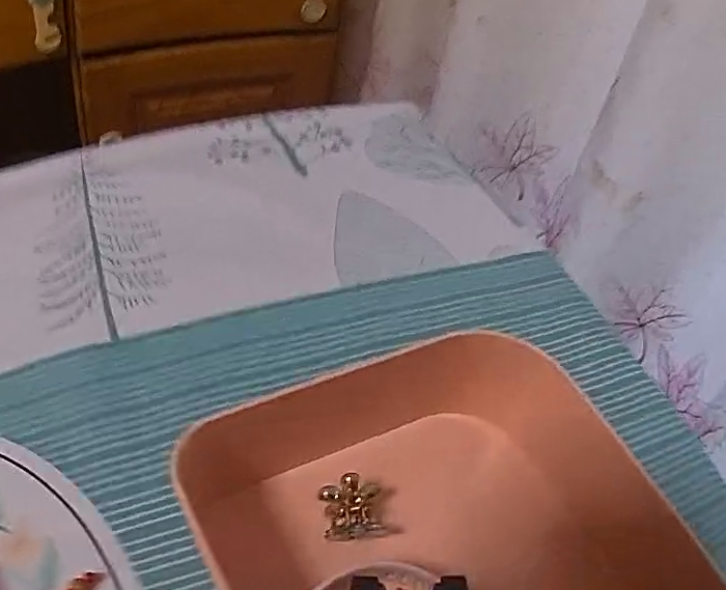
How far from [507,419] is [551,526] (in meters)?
0.044

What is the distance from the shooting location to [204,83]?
2.594 ft

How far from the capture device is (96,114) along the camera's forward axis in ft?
2.488

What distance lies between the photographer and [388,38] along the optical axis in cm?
70.5

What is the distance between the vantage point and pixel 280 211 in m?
0.322

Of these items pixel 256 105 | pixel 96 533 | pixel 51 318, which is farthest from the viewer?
pixel 256 105

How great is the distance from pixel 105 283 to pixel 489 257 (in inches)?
7.26

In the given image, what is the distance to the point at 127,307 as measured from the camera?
26.4 centimetres

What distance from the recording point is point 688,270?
447 millimetres

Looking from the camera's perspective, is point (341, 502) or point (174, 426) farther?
point (174, 426)

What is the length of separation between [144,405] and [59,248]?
0.110 metres

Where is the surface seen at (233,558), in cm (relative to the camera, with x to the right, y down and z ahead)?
(-4.3, 8.2, 18.8)

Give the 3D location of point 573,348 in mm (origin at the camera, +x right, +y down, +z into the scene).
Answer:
(95, 23, 279)

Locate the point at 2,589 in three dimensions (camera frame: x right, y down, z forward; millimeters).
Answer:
(-123, 91, 171)

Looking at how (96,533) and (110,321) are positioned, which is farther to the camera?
(110,321)

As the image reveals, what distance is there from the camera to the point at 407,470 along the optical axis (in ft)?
0.727

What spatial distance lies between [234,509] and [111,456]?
0.172 feet

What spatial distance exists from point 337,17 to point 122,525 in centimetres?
74.7

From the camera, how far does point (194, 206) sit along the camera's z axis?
318mm

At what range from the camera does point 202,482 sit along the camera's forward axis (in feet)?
0.609

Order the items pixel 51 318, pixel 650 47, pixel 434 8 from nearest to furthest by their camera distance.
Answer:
pixel 51 318 < pixel 650 47 < pixel 434 8

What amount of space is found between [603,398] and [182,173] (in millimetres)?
244

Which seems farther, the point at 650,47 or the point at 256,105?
the point at 256,105
